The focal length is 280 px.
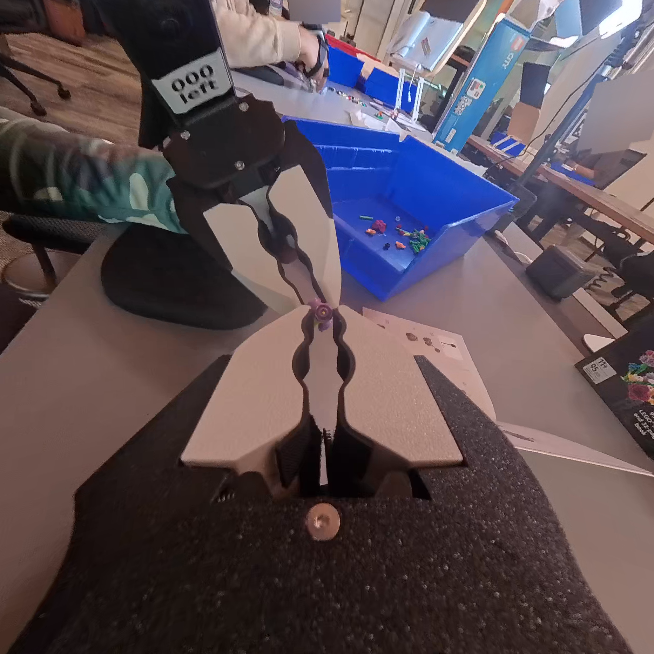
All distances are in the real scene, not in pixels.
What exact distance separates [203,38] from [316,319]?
14.3 centimetres

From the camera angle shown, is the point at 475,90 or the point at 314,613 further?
the point at 475,90

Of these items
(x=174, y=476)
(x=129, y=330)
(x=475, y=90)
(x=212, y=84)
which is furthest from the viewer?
(x=475, y=90)

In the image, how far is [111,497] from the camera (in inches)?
2.23

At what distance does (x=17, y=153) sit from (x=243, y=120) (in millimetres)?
187

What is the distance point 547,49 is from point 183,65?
0.898m

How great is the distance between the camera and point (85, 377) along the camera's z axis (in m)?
0.165

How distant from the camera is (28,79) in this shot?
77.64 inches

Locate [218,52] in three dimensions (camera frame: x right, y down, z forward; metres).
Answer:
(-0.055, -0.140, 0.145)

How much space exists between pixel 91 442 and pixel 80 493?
0.024 meters

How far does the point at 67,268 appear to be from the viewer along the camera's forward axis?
1.012 m

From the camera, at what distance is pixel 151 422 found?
0.237ft

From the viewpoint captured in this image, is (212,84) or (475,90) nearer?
(212,84)

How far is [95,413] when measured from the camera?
154mm

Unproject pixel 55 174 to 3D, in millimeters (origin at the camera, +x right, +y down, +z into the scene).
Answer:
(-209, -117, 220)

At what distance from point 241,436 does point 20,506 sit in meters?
0.133

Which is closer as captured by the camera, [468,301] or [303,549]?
[303,549]

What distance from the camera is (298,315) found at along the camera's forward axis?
0.384 ft

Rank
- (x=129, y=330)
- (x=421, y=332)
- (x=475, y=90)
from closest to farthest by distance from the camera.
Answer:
(x=129, y=330)
(x=421, y=332)
(x=475, y=90)

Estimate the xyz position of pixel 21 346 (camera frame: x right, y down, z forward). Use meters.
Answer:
(-0.176, 0.012, 0.165)

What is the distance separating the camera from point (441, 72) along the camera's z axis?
441.0 centimetres

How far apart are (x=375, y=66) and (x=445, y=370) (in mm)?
1583

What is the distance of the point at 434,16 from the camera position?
0.940 m
